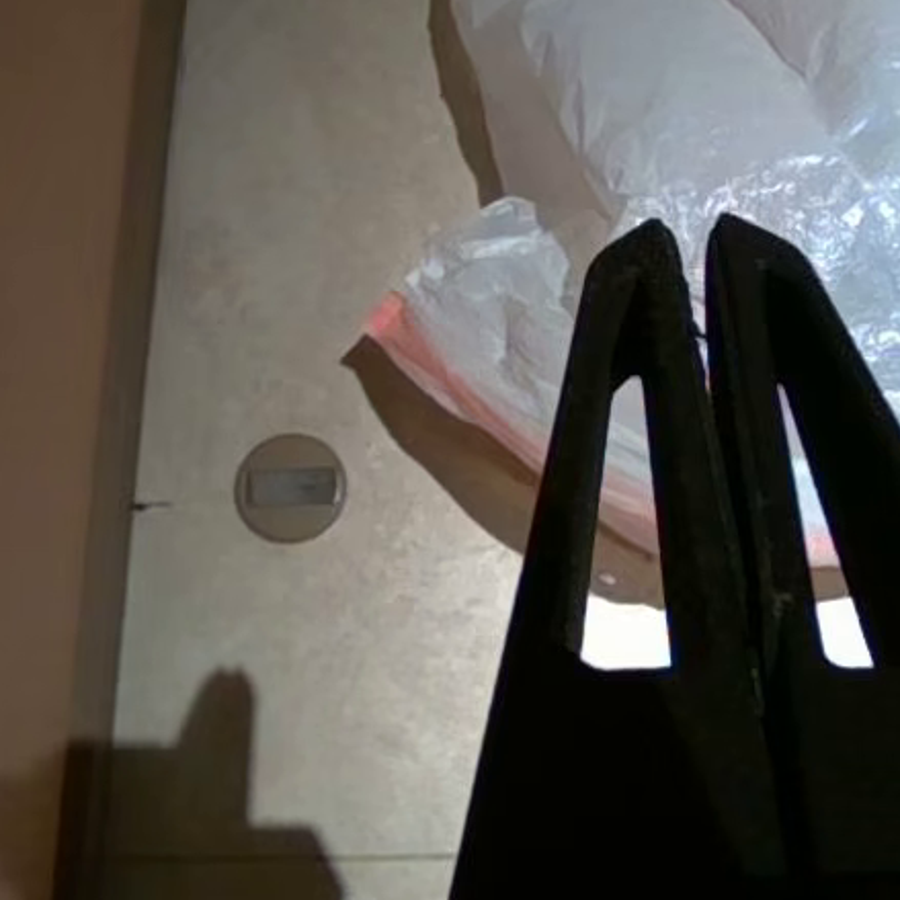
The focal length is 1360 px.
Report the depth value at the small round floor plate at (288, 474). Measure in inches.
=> Roughly 30.2 inches from the viewpoint.
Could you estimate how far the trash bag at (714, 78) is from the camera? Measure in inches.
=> Close to 26.3 inches.
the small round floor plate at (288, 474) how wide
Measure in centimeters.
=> Around 6.2 centimeters across.
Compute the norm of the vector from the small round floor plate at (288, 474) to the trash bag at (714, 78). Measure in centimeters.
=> It comes to 32.6 centimeters.
